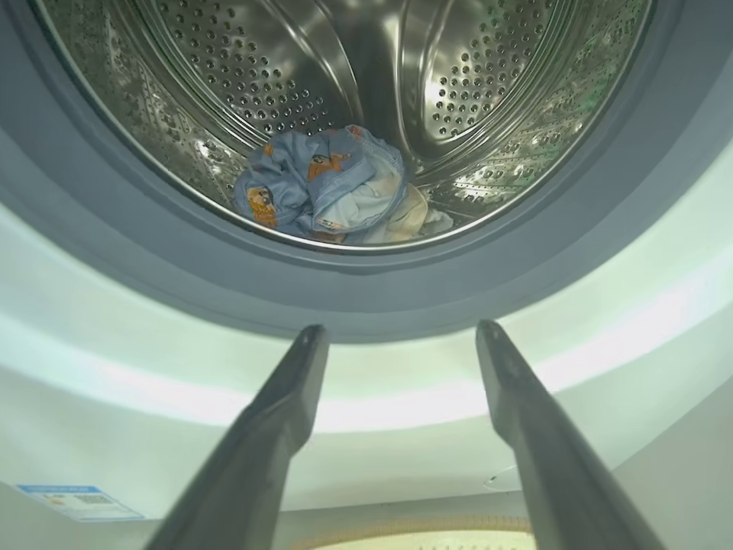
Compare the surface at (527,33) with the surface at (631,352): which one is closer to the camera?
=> surface at (631,352)
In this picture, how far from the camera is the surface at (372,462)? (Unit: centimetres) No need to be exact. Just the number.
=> 32
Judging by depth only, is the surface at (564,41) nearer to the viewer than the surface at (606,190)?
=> No
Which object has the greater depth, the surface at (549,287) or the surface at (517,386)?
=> surface at (549,287)
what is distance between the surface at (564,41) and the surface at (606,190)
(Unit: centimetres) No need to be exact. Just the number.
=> 34
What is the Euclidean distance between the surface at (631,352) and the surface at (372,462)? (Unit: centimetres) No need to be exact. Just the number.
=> 22
